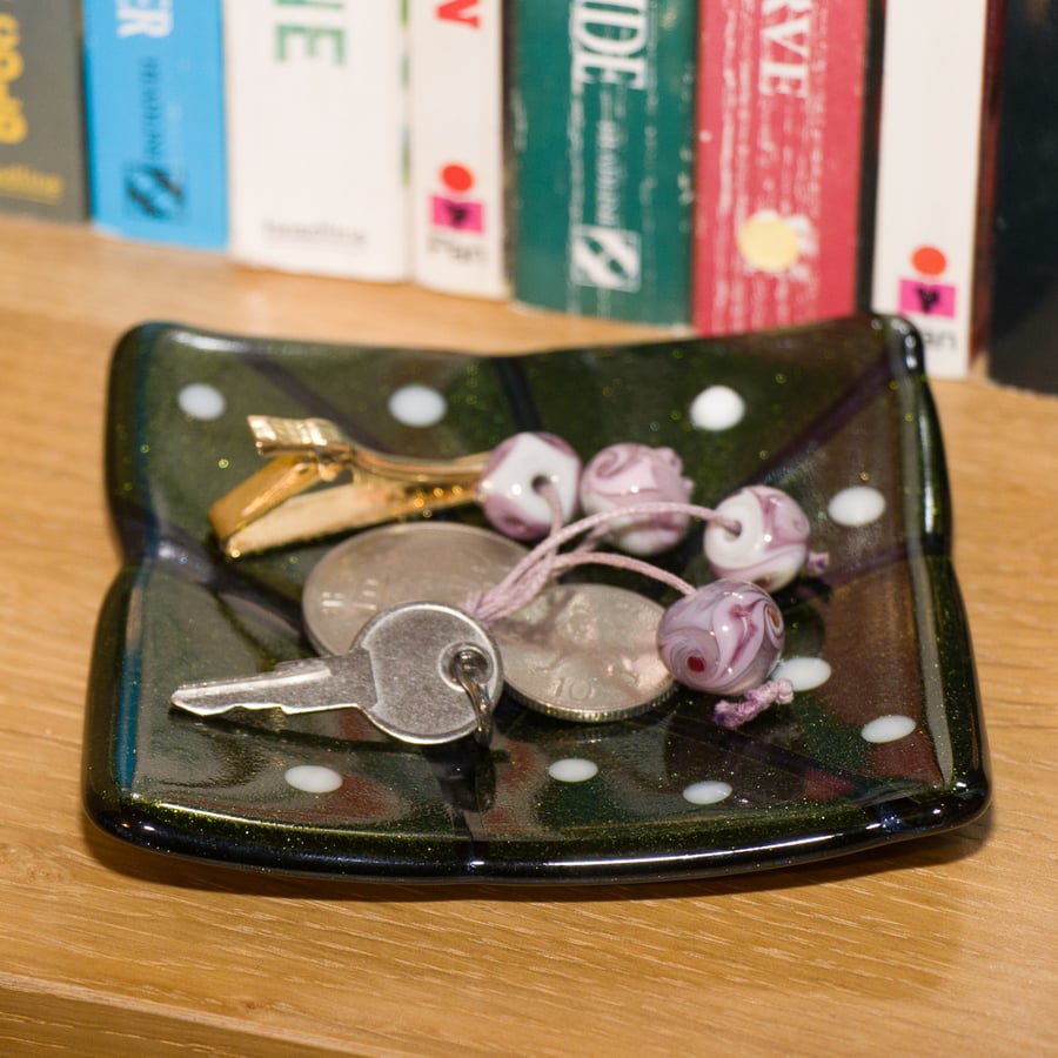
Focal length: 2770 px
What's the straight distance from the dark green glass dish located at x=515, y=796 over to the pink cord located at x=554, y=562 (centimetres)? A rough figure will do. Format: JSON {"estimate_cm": 4}
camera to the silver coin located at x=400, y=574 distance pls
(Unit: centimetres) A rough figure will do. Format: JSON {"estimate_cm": 40}
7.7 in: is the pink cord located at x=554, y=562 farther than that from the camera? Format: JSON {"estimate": true}
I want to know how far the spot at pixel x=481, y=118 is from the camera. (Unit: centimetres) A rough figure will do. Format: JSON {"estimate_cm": 46}
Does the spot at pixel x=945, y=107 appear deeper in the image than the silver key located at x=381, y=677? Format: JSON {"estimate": true}
